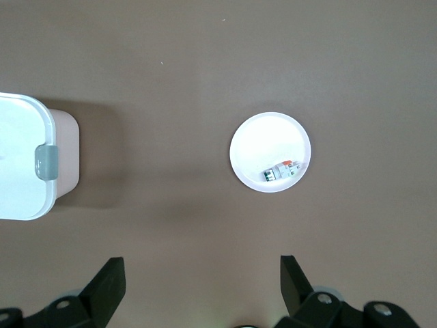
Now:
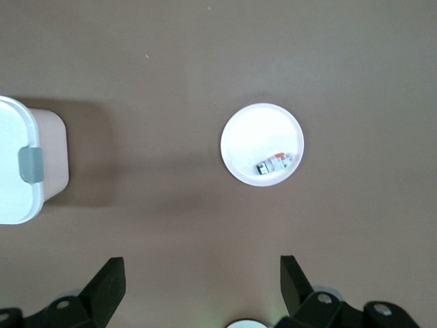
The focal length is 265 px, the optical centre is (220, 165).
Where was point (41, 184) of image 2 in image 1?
[54, 181]
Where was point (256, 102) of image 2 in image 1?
[266, 110]
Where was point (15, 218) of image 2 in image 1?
[27, 214]
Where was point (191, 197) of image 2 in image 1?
[198, 201]
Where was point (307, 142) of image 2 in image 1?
[314, 151]
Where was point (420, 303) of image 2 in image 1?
[422, 316]
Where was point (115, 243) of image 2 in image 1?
[121, 244]
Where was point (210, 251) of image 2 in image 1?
[215, 256]
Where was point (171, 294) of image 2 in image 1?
[173, 297]
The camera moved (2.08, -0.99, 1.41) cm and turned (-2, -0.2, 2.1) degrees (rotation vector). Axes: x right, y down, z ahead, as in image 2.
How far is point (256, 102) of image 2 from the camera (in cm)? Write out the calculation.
Same point in image 1: (266, 110)
Lens distortion: small
Corrected for the turn = (266, 110) rotated by (2, 0.2, -2.1) degrees = (265, 99)
Shift in x = 265 - 256 = 9 px, too small to triangulate
Depth ≈ 58.6 cm
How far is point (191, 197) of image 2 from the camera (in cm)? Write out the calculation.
Same point in image 1: (198, 201)
Lens distortion: small
Corrected for the turn = (198, 201) rotated by (2, 0.2, -2.1) degrees = (200, 192)
Shift in x = 200 - 191 = 9 px, too small to triangulate
Depth ≈ 63.3 cm
